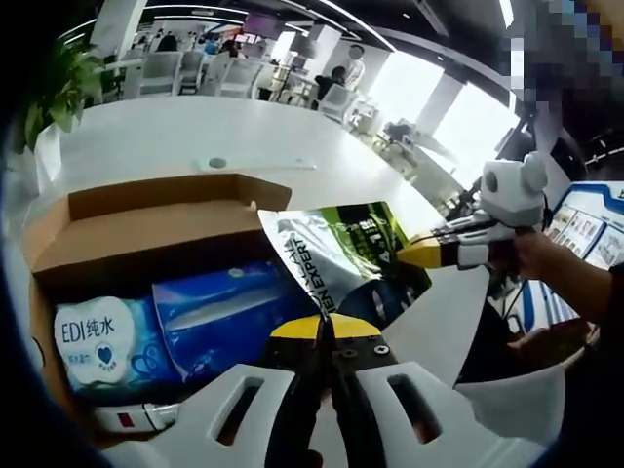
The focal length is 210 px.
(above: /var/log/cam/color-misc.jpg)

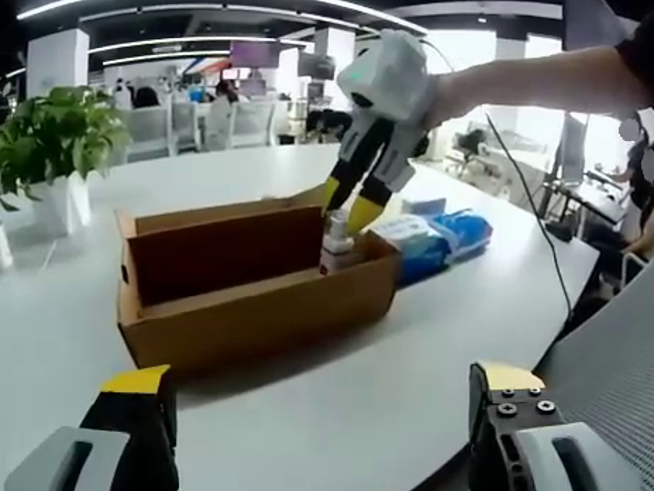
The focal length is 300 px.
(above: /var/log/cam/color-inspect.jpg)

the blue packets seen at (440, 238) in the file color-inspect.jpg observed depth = 17.5 in
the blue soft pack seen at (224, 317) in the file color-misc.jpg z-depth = 5.7 in
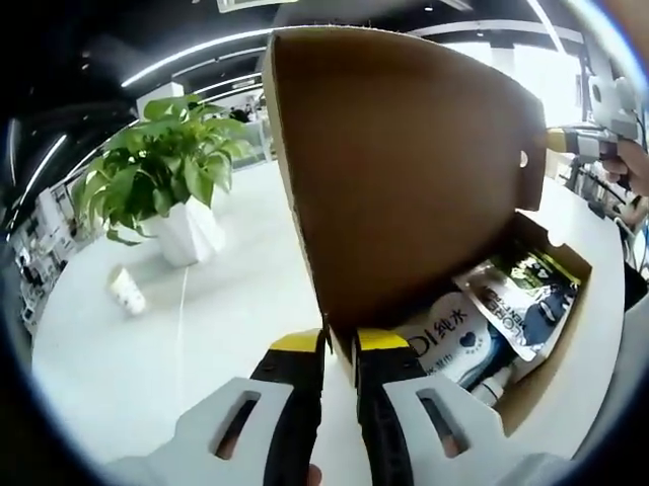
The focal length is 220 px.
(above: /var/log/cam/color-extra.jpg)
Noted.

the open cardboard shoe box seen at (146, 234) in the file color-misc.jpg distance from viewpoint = 7.5 in
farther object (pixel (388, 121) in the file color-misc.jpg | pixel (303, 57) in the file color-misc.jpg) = Pixel (388, 121) in the file color-misc.jpg
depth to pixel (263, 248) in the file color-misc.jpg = 8.1 in
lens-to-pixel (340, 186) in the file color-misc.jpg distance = 19.8 in
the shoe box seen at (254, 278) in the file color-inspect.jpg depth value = 16.0 in
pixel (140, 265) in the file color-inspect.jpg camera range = 12.4 in
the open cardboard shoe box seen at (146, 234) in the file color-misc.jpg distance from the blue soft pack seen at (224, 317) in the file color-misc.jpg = 6.3 in
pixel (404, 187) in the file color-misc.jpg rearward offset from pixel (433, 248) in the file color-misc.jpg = 20.9 in
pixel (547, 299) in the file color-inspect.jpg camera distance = 15.9 in
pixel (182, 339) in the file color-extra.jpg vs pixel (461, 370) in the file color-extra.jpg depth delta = 4.0 in
